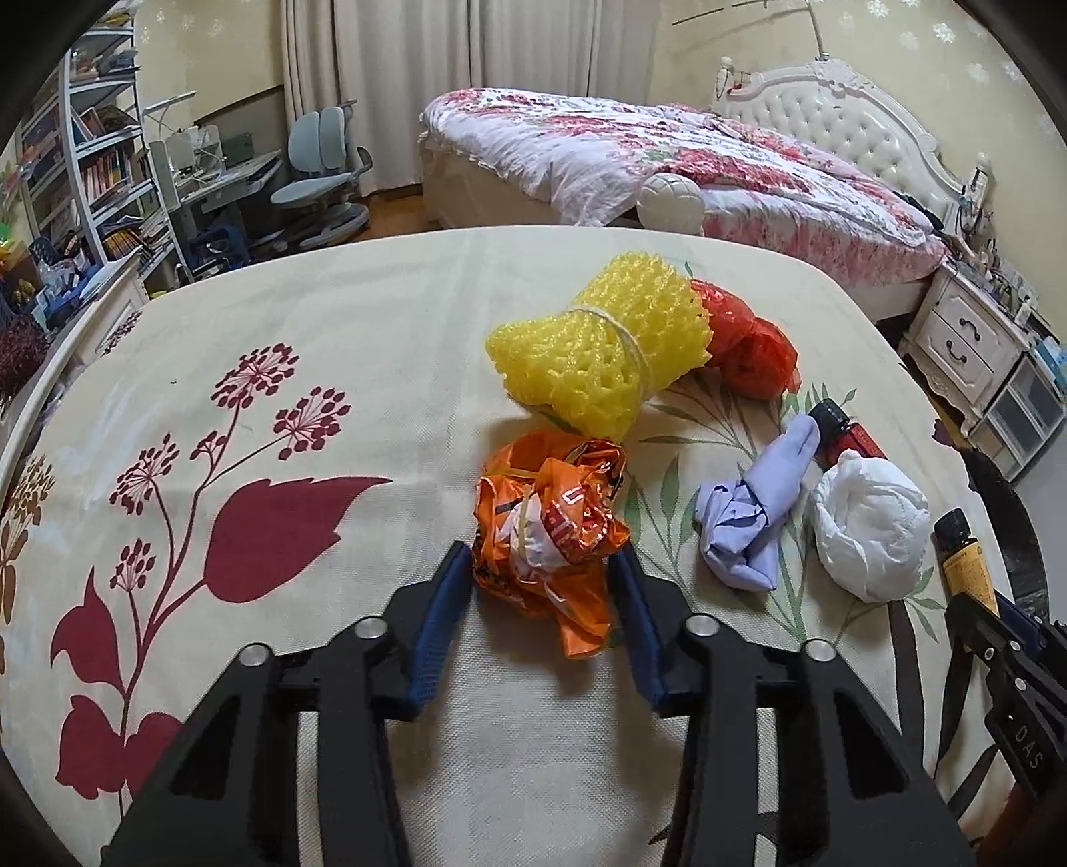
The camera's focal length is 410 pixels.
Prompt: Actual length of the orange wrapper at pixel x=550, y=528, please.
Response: 2.2 inches

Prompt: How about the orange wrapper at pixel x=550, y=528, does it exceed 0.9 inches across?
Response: yes

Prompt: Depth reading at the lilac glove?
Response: 4.6 inches

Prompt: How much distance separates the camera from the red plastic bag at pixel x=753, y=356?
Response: 6.2 inches

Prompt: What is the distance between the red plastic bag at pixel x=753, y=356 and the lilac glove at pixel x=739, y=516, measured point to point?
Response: 3.2 inches

